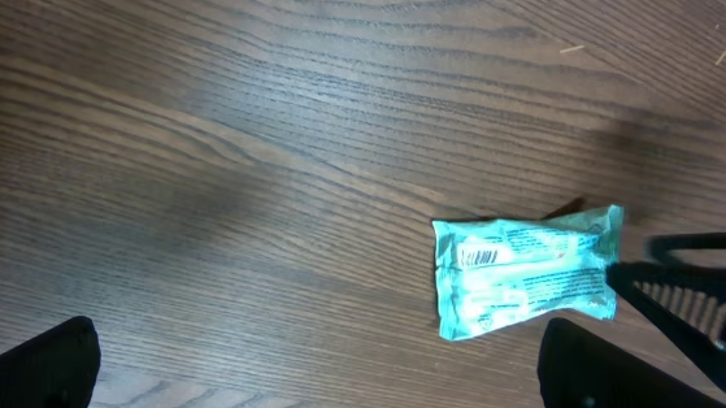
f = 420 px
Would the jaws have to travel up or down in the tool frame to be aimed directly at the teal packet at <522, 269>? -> down
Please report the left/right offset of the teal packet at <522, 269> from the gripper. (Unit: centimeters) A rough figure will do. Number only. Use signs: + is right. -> +15
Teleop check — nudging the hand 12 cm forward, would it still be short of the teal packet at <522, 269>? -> Yes
